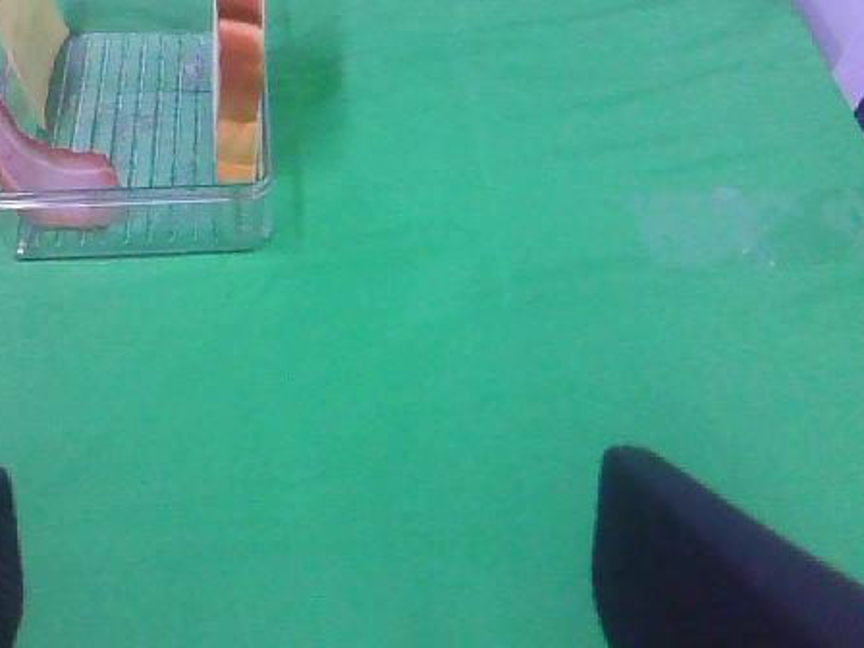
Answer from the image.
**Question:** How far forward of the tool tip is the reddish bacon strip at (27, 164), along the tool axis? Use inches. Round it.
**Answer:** Approx. 13 inches.

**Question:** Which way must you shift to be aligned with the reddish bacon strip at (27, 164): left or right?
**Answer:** Left.

